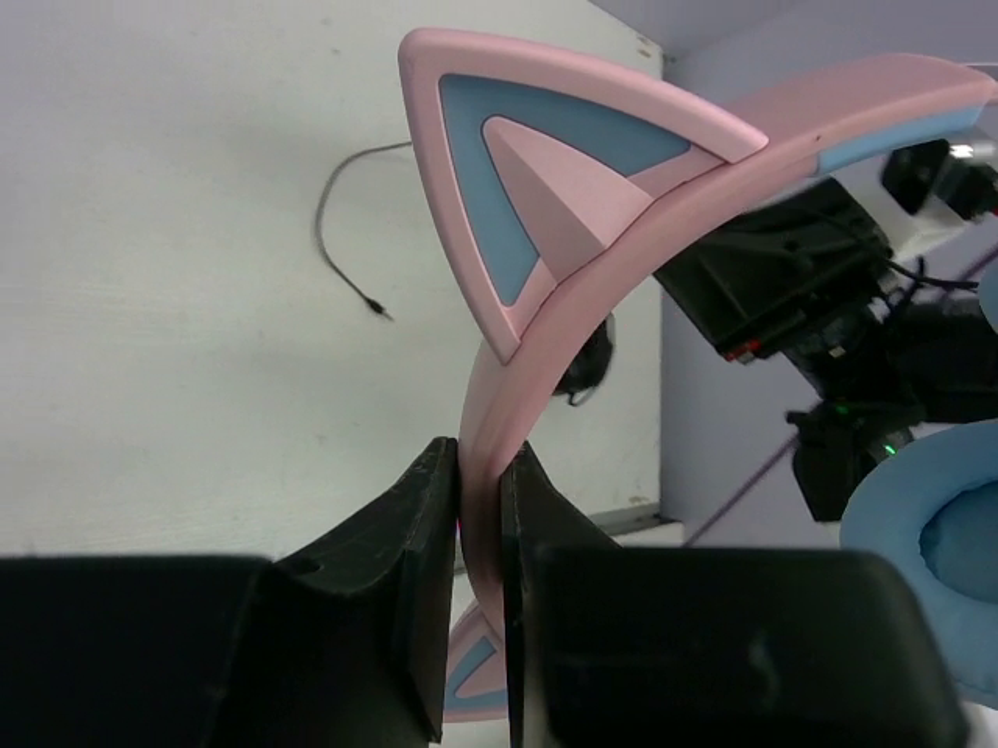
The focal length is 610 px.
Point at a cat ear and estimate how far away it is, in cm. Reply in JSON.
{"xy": [549, 147], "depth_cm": 10.5}
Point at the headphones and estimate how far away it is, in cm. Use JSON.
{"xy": [573, 170], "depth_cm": 10.6}
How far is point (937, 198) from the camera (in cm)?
30.5
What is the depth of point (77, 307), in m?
0.447
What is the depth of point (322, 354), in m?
0.573
